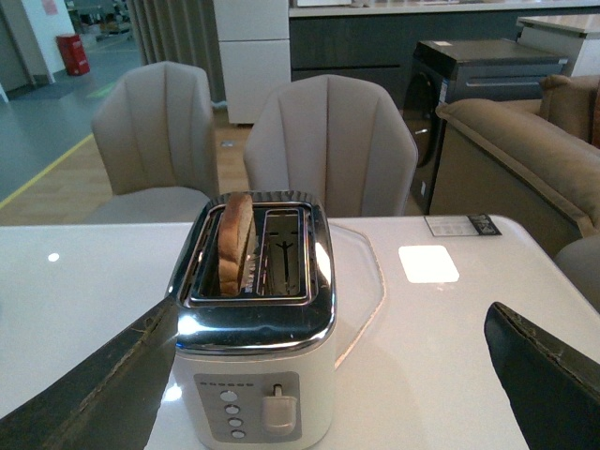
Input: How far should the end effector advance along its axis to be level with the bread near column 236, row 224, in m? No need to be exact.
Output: 0.24 m
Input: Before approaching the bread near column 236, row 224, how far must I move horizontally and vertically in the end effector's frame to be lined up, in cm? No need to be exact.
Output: 7 cm to the left, 11 cm down
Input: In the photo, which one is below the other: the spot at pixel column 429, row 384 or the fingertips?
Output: the spot at pixel column 429, row 384
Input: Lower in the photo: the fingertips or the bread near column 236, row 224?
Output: the fingertips
